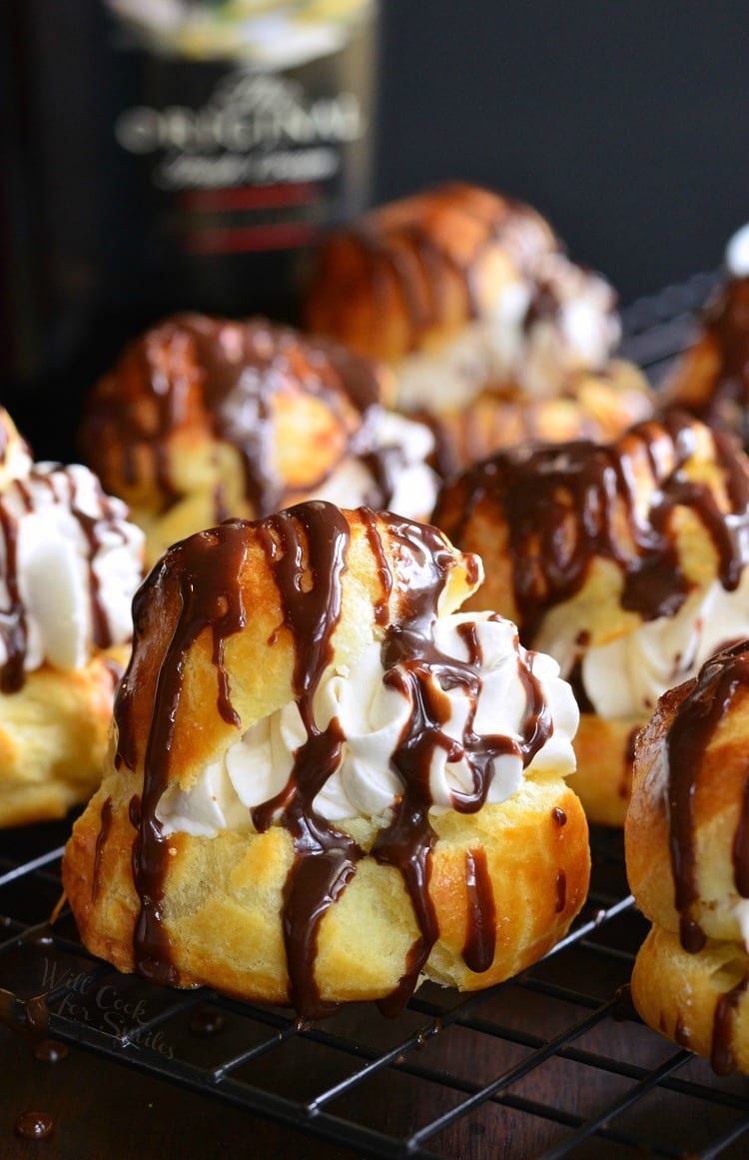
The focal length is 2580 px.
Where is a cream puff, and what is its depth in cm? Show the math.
Pixel: (327, 775)
Endpoints: (193, 539), (466, 988)
Size in the image = sqrt((466 - 193)^2 + (988 - 539)^2) = 525 px
True size: about 7.5 cm
Depth = focal length * true size / size in the image = 2580 * 7.5 / 525 = 36.9 cm
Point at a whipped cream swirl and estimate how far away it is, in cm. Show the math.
Pixel: (382, 734)
Endpoints: (157, 811), (563, 682)
Size in the image = sqrt((563 - 157)^2 + (811 - 682)^2) = 426 px
True size: about 6.1 cm
Depth = focal length * true size / size in the image = 2580 * 6.1 / 426 = 36.9 cm
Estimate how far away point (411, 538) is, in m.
0.375
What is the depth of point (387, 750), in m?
0.361
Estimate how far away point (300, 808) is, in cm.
36.5
